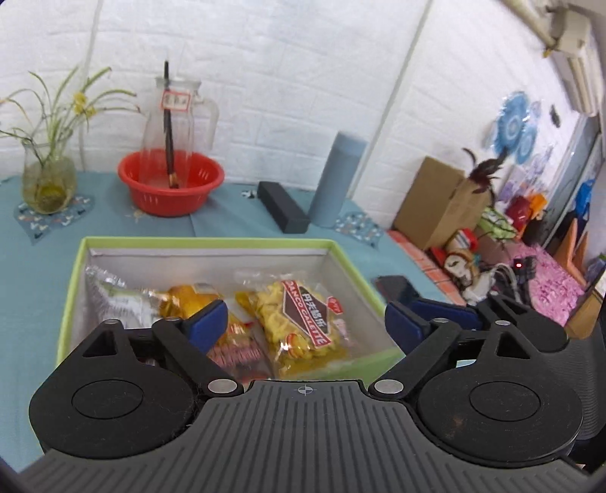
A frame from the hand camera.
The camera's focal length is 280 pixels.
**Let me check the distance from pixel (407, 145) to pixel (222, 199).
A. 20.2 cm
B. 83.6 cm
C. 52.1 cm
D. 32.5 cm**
C

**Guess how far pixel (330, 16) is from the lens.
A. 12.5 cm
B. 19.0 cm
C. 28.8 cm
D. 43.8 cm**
D

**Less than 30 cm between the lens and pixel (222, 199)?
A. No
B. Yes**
A

